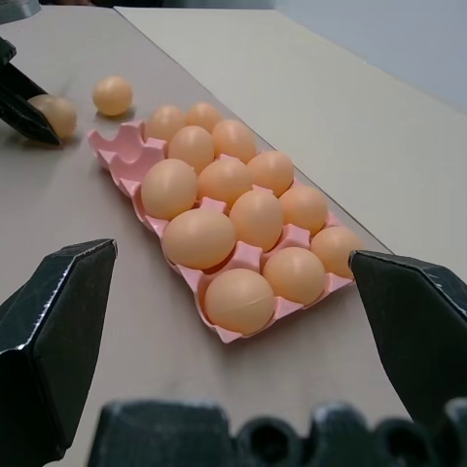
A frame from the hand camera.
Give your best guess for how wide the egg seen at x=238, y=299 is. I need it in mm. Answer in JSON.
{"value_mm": 40}
